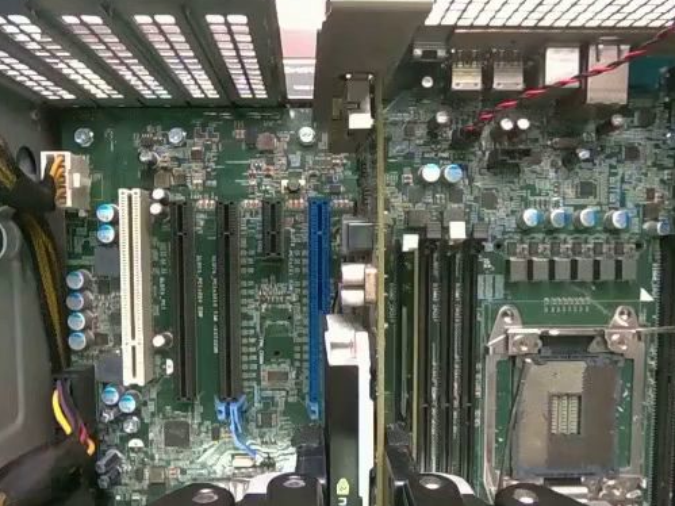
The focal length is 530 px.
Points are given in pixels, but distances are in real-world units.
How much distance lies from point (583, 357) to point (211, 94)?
8.07 inches

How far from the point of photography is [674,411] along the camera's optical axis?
254 millimetres

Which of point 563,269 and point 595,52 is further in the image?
point 563,269

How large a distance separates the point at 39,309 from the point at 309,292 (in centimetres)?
11.9

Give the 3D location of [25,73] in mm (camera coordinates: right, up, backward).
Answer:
(-113, 65, -191)

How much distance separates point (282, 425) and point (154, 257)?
0.318 feet

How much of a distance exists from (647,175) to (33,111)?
27.7 cm

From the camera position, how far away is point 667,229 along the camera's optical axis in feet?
0.806

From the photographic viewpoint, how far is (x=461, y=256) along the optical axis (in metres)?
0.243

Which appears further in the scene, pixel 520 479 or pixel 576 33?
pixel 520 479

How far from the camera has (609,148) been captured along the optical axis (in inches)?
9.89

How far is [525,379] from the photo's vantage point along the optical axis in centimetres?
24.8

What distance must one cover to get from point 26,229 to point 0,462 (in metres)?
0.092

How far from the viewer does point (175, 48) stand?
172mm

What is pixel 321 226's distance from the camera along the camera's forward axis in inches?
9.38

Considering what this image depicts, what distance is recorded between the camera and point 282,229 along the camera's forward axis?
240 mm

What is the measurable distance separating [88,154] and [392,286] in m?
0.151

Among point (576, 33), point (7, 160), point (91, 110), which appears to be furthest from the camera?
point (91, 110)

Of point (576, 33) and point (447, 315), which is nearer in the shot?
point (576, 33)

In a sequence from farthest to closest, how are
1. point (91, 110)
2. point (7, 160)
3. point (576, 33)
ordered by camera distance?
point (91, 110)
point (576, 33)
point (7, 160)

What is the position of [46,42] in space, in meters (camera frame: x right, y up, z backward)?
(-0.090, 0.065, -0.164)

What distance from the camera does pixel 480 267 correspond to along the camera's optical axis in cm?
24.8

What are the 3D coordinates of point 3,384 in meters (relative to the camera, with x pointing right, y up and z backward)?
(-0.131, -0.051, -0.200)
